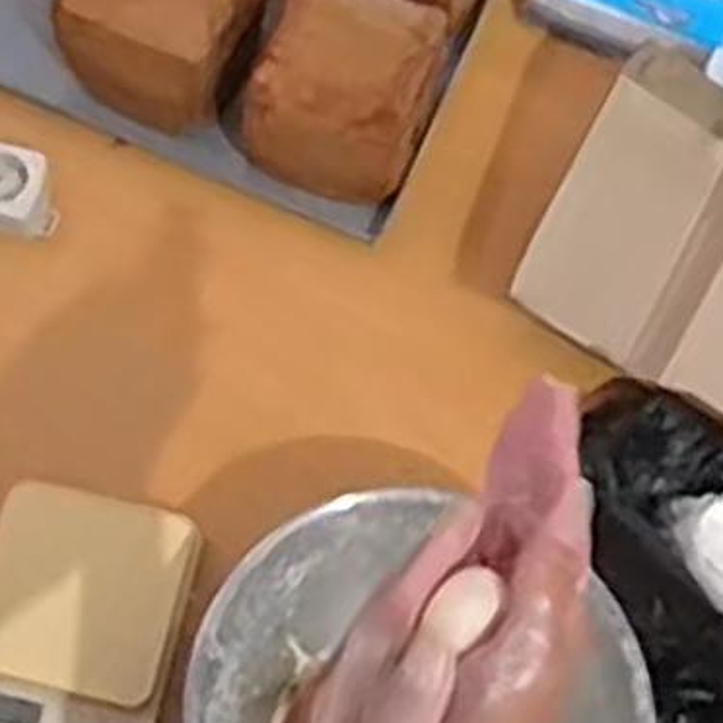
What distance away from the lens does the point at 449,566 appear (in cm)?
45.5

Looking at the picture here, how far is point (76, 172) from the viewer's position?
92.7 cm

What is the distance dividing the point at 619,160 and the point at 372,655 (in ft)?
1.791

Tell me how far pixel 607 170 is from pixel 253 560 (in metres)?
0.358

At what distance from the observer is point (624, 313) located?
0.891 meters

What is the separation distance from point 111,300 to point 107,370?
0.050m

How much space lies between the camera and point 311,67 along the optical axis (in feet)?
2.840

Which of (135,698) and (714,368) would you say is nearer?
(135,698)

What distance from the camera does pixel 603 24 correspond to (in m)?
0.949

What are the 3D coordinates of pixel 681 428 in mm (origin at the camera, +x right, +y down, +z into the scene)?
(210, 45, 878)

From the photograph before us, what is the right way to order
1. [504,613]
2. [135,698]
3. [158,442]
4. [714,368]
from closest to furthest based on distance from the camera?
[504,613] → [135,698] → [158,442] → [714,368]

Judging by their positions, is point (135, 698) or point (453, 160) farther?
point (453, 160)

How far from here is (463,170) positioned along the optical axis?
955 mm

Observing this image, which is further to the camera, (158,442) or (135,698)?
(158,442)

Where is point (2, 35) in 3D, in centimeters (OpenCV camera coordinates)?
(-27.4, -24.9, 99.1)

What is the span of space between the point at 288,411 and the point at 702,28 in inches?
15.43

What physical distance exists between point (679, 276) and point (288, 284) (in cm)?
26.5

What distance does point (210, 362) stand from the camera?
34.83 inches

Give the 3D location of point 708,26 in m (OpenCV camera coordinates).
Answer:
(0.239, -0.232, 0.928)

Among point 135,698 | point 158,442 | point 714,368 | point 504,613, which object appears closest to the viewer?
point 504,613

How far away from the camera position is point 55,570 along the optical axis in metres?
0.803

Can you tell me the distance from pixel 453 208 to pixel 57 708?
0.437 m

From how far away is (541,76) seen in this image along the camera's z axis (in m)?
0.990
